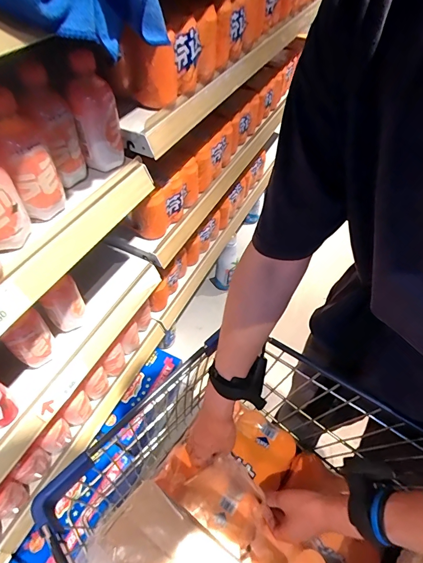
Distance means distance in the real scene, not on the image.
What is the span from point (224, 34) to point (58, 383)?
698 millimetres

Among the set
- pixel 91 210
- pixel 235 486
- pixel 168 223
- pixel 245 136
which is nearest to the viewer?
pixel 91 210

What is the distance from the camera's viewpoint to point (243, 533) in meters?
0.57

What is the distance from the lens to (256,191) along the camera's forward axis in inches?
53.38

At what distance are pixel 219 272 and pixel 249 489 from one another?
883 millimetres

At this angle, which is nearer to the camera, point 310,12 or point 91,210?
point 91,210

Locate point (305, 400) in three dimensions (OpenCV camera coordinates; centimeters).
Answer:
(17.9, 22.8, 65.5)

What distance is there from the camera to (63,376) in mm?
593

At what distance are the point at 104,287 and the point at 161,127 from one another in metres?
0.34

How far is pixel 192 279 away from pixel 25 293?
670 mm

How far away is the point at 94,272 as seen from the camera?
71.8 centimetres

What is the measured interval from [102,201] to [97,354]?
0.30m

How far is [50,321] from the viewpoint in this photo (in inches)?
23.91

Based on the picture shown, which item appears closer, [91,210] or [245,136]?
[91,210]

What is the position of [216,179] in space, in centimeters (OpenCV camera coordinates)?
(1.4, -27.2, 91.1)

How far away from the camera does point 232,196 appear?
1.15 m

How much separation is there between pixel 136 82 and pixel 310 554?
2.749 ft

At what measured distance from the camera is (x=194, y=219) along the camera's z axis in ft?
2.74

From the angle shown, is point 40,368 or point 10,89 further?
point 40,368

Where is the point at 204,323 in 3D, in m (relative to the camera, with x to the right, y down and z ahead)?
(-0.029, 0.167, 1.352)

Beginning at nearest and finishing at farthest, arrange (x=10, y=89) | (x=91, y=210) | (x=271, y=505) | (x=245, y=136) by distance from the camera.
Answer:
(x=10, y=89)
(x=91, y=210)
(x=271, y=505)
(x=245, y=136)

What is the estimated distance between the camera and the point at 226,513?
0.59m

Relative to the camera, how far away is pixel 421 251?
25.9cm
